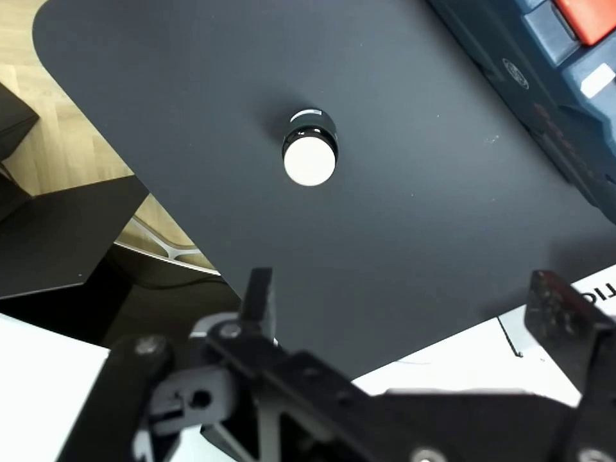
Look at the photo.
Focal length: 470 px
Need to know if pixel x=511, y=81 is further from the camera than the black table at x=415, y=244. Yes or no? -> No
Estimate how far the black table at x=415, y=244 lies from pixel x=373, y=104 in the physical scene. Roughly is fine. Don't use digits. -> Twenty-one centimetres
please estimate depth for the bottle at x=312, y=126
Roughly is fine. Don't use digits. -> Fifty-two centimetres
Estimate the camera's range to pixel x=524, y=226. Roughly is fine. Don't use digits. -> Sixty-seven centimetres
I'd like the distance from the camera to pixel x=536, y=167. Roughly is fine. Don't use digits. -> Sixty-two centimetres
Please tell me whether pixel x=538, y=235 or pixel x=321, y=70 is farther from the camera. -> Pixel x=538, y=235
